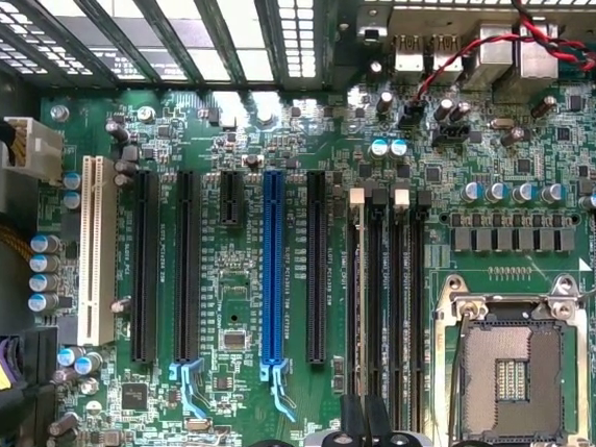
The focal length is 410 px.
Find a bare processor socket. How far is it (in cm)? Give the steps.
Position in the image: (513, 364)
Endpoints: (437, 363), (586, 363)
Apparent size = 586 − 437 = 149 px
Physical size ≈ 7.5 cm
Distance = focal length × physical size / apparent size = 410 × 7.5 / 149 = 20.6 cm
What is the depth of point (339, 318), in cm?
20.0
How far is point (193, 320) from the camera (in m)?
0.196
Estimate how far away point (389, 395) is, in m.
0.197
